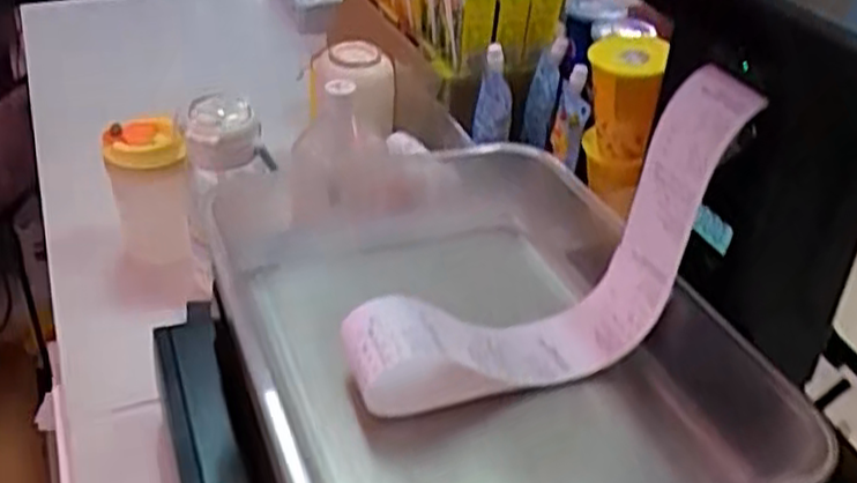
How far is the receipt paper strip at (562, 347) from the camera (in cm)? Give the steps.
Edges: (358, 390), (765, 106)
Actual size ≈ 29.3 cm
Apparent size = √((765 − 358)² + (390 − 106)²) = 496 px
Focal length ≈ 860 px
Depth = focal length × actual size / apparent size = 860 × 29.3 / 496 = 50.8 cm
